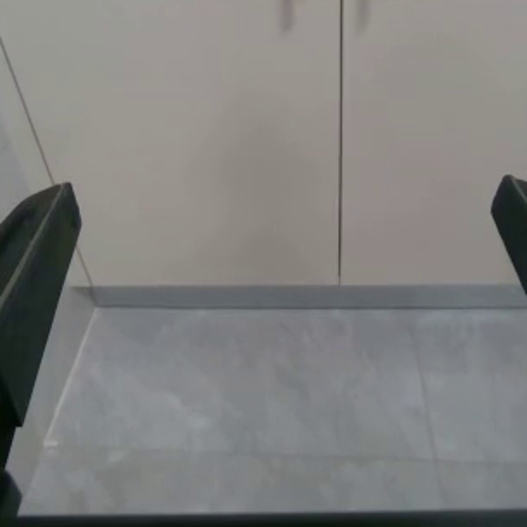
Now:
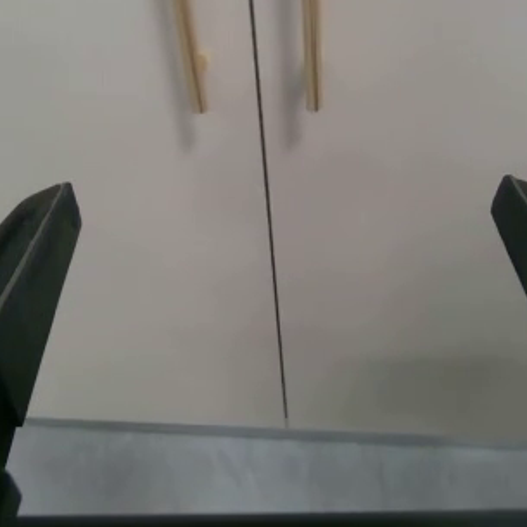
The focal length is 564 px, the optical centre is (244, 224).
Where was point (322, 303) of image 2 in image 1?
[374, 160]
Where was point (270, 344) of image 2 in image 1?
[333, 200]
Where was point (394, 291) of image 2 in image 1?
[428, 146]
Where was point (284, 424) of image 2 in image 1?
[337, 281]
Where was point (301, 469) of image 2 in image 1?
[347, 327]
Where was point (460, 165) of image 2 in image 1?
[477, 38]
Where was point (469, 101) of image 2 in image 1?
out of view
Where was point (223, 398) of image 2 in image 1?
[291, 255]
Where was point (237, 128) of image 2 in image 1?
[326, 13]
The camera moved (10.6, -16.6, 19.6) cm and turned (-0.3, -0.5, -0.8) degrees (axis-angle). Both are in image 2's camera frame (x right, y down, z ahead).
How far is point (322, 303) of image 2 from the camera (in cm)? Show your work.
Same point in image 1: (374, 160)
Lens distortion: small
Without the rotation = (374, 160) rotated by (0.3, 0.5, 0.8) degrees = (380, 159)
Parallax in y = 159 − 303 = -144 px
Pixels from centre = 159 − 224 = -65 px
Depth = (focal length × move down − pixels from centre × move ahead) ÷ parallax = (564 × (-16.6) − (-65) × 19.6) ÷ (-144) = (-9362.4 − (-1274)) ÷ (-144) = -8088.4 ÷ (-144) = 56.2 cm
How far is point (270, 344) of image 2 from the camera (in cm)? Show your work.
Same point in image 1: (333, 200)
Lens distortion: small
Without the rotation = (333, 200) rotated by (0.3, 0.5, 0.8) degrees = (338, 198)
Parallax in y = 198 − 344 = -146 px
Pixels from centre = 198 − 224 = -26 px
Depth = (focal length × move down − pixels from centre × move ahead) ÷ parallax = (564 × (-16.6) − (-26) × 19.6) ÷ (-146) = (-9362.4 − (-509.6)) ÷ (-146) = -8852.8 ÷ (-146) = 60.6 cm
